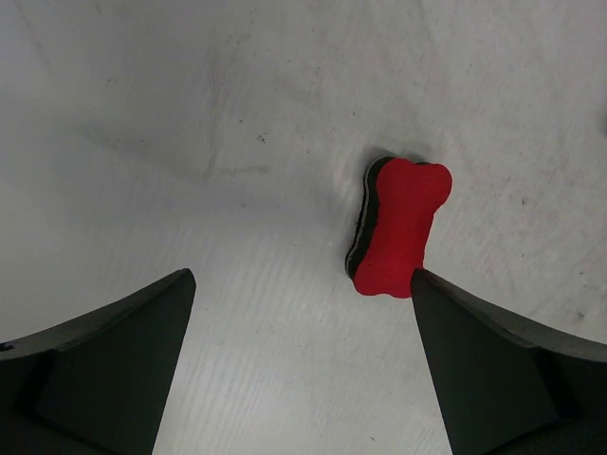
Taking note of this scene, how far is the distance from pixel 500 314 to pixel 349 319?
126 millimetres

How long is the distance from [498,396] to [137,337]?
0.091 metres

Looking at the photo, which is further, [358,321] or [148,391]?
[358,321]

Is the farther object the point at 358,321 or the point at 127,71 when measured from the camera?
the point at 358,321

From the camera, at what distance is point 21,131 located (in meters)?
0.158

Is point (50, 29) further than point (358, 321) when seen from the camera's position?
No

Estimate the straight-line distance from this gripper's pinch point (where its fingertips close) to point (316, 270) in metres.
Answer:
0.054

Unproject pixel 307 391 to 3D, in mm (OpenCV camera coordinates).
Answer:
(1, 97, 229)

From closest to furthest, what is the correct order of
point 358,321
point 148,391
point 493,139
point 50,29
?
1. point 148,391
2. point 50,29
3. point 493,139
4. point 358,321

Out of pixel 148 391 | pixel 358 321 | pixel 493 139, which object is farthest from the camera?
pixel 358 321

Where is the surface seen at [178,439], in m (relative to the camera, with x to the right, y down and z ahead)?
(-0.078, 0.125, 0.225)

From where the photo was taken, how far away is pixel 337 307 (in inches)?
8.38

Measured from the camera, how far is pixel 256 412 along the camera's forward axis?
0.227 meters

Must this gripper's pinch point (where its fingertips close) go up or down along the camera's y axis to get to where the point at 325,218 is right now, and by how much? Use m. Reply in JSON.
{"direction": "up", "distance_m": 0.025}

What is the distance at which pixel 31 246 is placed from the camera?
0.572 ft

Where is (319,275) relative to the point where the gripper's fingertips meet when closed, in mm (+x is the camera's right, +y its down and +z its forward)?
(9, 6, 55)

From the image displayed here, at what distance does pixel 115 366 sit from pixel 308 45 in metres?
0.147

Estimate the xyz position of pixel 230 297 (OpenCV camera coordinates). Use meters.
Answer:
(-0.040, 0.034, 0.200)

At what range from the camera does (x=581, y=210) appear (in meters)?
0.220

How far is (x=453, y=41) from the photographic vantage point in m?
0.176

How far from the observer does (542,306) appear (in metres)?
0.239

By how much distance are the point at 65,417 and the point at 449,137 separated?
0.190 m

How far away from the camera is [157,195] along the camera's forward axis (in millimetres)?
176

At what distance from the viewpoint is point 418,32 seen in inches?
6.78

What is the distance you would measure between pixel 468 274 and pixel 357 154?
102 millimetres

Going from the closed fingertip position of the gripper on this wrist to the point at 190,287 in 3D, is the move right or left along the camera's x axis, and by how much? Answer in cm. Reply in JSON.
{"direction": "left", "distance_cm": 4.3}

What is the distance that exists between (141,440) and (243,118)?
0.432 feet
